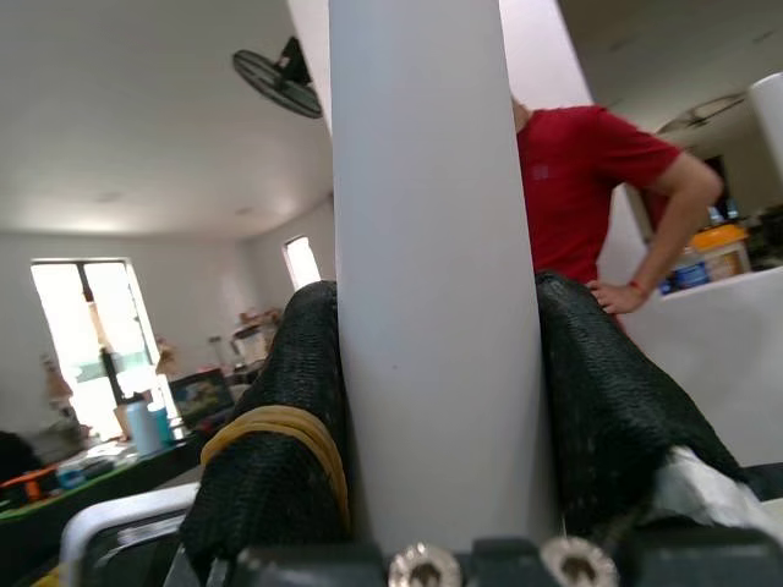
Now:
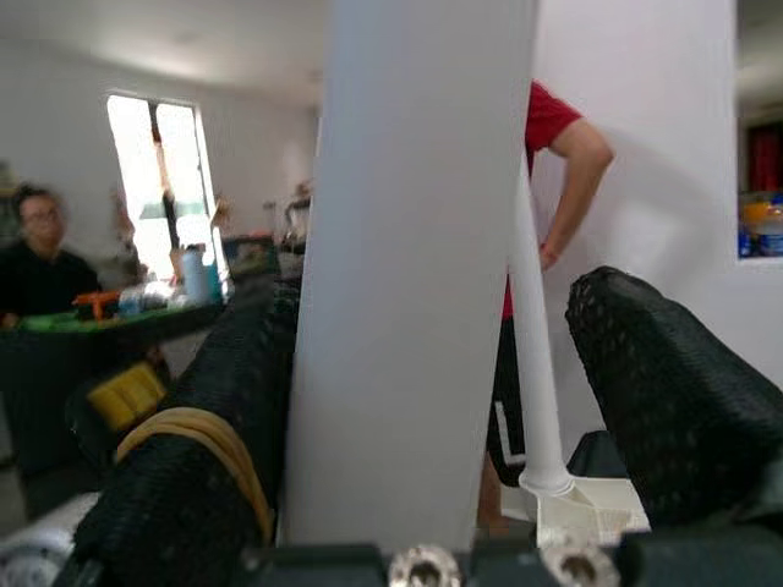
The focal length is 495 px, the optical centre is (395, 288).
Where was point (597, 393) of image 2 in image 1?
on the gripper
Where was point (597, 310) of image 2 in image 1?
on the gripper
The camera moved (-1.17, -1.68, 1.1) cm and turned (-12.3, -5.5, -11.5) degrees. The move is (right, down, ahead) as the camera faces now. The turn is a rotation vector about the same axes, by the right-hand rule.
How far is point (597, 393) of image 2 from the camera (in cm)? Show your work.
In image 1: it moves with the camera, so can't triangulate
Estimated depth: about 8.6 cm
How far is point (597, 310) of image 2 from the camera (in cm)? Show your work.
In image 1: it moves with the camera, so can't triangulate
Estimated depth: about 8.7 cm
